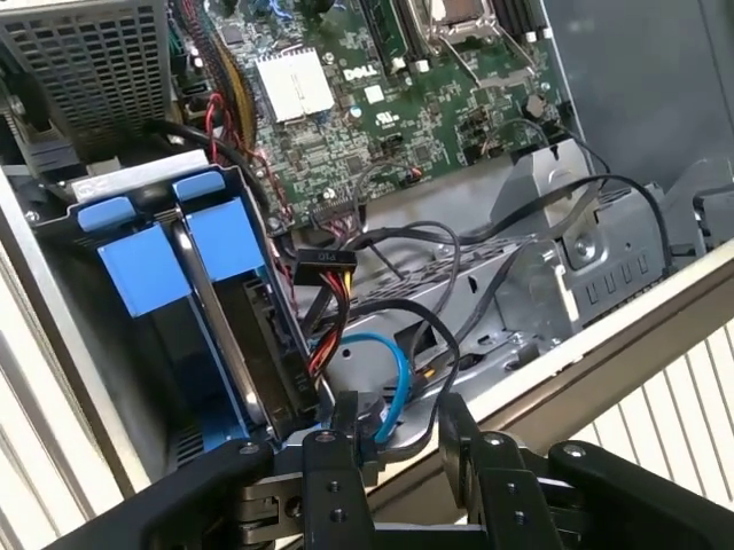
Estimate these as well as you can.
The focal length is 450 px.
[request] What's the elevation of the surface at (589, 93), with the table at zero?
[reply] ~2.8 centimeters
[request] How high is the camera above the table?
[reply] ~33.4 centimeters
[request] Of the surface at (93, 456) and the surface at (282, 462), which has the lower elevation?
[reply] the surface at (93, 456)
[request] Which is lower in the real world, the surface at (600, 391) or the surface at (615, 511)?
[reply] the surface at (600, 391)
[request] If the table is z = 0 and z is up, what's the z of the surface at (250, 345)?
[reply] ~15.6 centimeters
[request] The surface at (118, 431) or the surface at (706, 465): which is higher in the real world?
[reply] the surface at (118, 431)
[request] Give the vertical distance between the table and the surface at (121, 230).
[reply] ~15.7 centimeters
